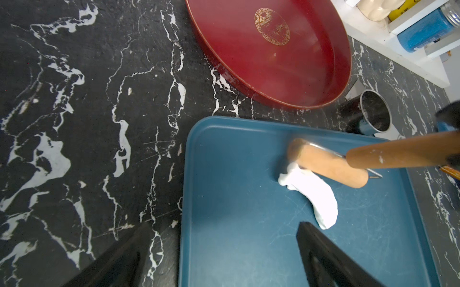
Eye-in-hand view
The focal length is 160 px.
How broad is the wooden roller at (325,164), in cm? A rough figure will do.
around 3 centimeters
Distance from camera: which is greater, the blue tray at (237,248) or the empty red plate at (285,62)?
the empty red plate
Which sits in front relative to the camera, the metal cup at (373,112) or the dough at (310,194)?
the dough
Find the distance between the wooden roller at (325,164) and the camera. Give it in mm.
around 187 millimeters
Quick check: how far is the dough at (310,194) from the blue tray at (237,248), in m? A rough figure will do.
around 0.11 meters
